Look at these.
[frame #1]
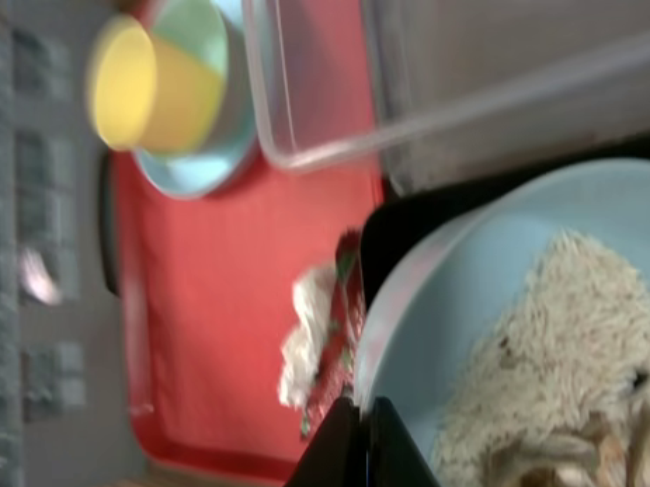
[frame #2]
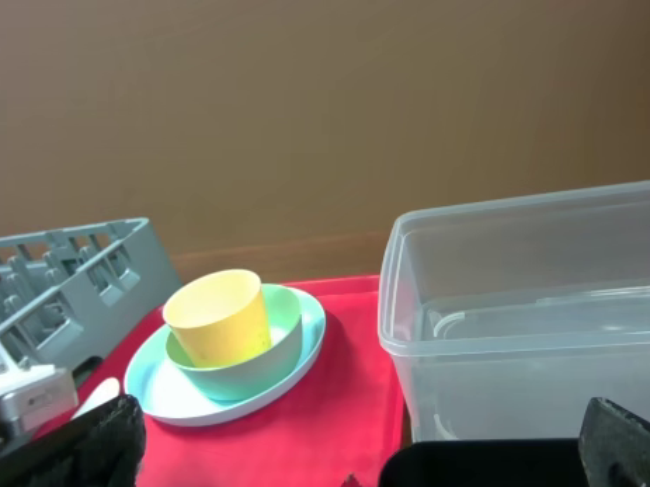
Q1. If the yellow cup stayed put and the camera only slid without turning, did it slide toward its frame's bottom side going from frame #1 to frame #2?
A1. No

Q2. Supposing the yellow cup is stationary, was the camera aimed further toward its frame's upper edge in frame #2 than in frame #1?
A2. Yes

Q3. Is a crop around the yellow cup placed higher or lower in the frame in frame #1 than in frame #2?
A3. Higher

